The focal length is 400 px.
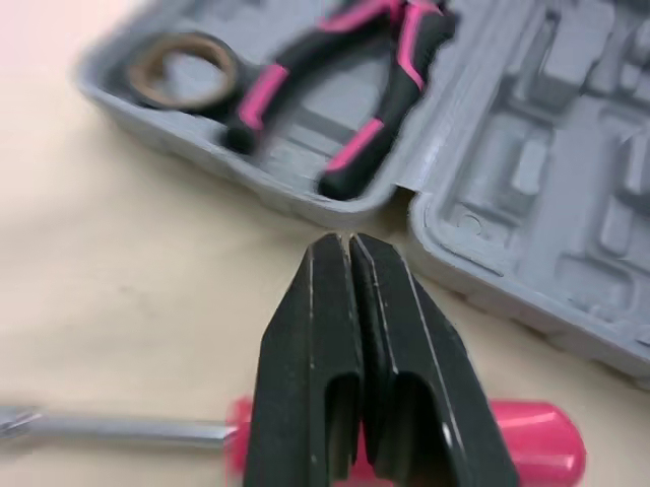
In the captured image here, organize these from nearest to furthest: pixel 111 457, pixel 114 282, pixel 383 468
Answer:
1. pixel 383 468
2. pixel 111 457
3. pixel 114 282

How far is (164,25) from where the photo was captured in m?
0.156

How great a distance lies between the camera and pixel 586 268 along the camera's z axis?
120mm

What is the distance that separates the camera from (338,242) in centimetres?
9.1

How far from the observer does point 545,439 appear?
9.2cm

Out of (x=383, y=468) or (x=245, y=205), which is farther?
(x=245, y=205)

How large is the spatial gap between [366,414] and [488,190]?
0.093 m

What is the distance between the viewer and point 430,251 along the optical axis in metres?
0.110

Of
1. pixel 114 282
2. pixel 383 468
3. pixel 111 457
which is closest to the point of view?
pixel 383 468

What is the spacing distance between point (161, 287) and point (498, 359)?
0.334ft

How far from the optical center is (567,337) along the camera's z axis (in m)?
0.108

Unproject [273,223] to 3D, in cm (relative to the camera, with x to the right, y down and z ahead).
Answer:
(-1.7, -0.6, 13.1)

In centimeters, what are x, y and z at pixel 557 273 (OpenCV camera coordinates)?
(6.9, 0.9, 11.9)

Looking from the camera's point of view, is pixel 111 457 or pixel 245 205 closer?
pixel 111 457

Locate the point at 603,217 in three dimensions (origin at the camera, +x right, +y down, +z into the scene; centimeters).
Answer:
(8.9, -0.8, 12.7)

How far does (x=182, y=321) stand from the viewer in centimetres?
11.9

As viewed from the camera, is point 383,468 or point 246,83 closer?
point 383,468

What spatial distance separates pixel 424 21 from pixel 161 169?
0.113 m

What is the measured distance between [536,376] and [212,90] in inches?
5.47

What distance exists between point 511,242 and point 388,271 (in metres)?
0.069

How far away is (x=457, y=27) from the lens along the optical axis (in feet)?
0.497

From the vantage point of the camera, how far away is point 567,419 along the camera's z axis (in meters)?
0.095
